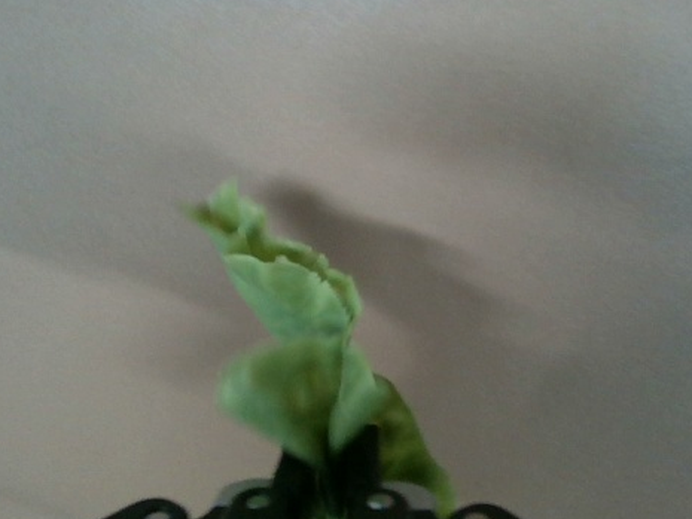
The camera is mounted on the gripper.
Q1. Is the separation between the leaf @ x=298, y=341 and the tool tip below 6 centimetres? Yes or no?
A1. yes

